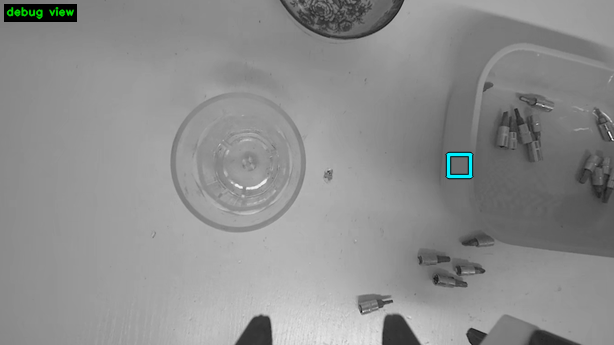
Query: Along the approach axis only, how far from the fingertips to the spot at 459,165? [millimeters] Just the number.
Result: 171
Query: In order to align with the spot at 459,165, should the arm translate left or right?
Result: right
